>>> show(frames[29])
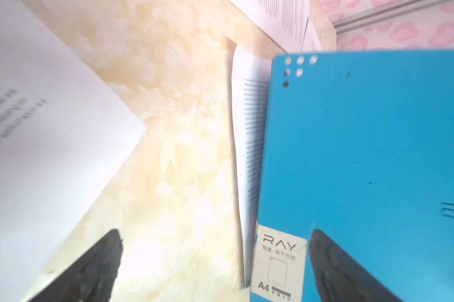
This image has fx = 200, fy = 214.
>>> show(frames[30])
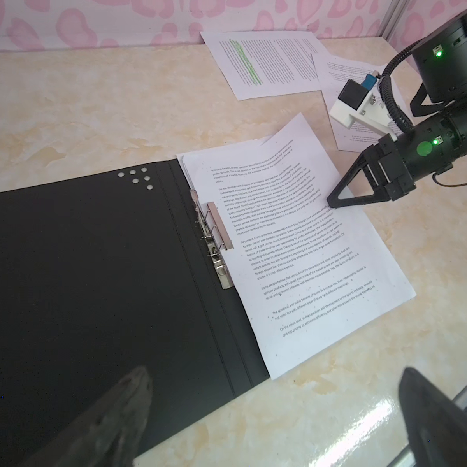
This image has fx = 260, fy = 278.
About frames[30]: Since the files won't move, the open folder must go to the right in the image to meet it.
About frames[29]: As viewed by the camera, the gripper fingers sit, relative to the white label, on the left.
